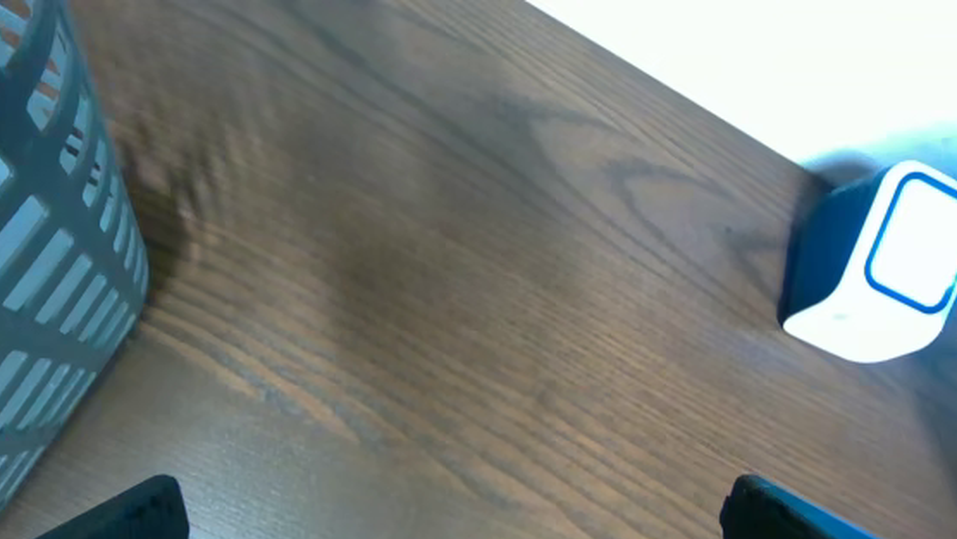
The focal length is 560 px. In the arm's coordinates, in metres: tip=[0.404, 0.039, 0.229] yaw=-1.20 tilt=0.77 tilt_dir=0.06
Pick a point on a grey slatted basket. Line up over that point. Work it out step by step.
Grey slatted basket: at (19, 243)
Spot straight below the gripper: (326, 476)
Error right in the image ≈ -0.116 m
Error up in the image ≈ 0.076 m
Image right, in the arm's axes = (cos(yaw), sin(yaw)) = (cos(-1.20), sin(-1.20)) = (0.362, -0.932)
Image up, in the arm's axes = (-sin(yaw), cos(yaw)) = (0.932, 0.362)
Move = error right · image right + error up · image up = -0.116 · (0.362, -0.932) + 0.076 · (0.932, 0.362) = (0.029, 0.136) m
Goal = tip + move = (0.404, 0.039) + (0.029, 0.136) = (0.433, 0.175) m
Distance to move = √(0.029² + 0.136²) = 0.139 m
Lined up already (within 0.02 m)? 0.139 ≥ 0.02, so no
